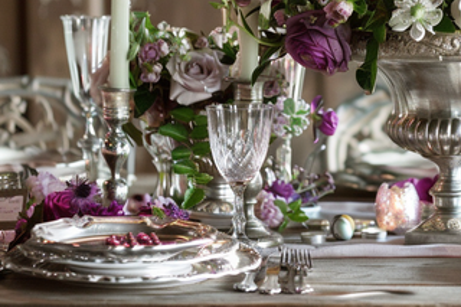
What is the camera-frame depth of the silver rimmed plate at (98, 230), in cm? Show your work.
Opposite edges: (29, 237), (217, 237)
True size across the view ≈ 22.1 cm
Size in the image = 217 - 29 = 188 px
Focal length ≈ 1960 px
Depth = focal length × true size / size in the image = 1960 × 22.1 / 188 = 230.4 cm
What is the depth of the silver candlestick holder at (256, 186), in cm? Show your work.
Opposite edges: (250, 84), (264, 246)
True size across the view ≈ 20.8 cm
Size in the image = √((264 - 250)² + (246 - 84)²) = 163 px
Depth = focal length × true size / size in the image = 1960 × 20.8 / 163 = 250.1 cm
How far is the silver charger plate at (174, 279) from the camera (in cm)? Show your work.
Opposite edges: (4, 266), (257, 268)
True size across the view ≈ 28.8 cm
Size in the image = √((257 - 4)² + (268 - 266)²) = 253 px
Depth = focal length × true size / size in the image = 1960 × 28.8 / 253 = 223.1 cm
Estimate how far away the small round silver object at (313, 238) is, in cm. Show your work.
Opposite edges: (300, 237), (326, 239)
True size across the view ≈ 3.3 cm
Size in the image = √((326 - 300)² + (239 - 237)²) = 26 px
Depth = focal length × true size / size in the image = 1960 × 3.3 / 26 = 248.8 cm
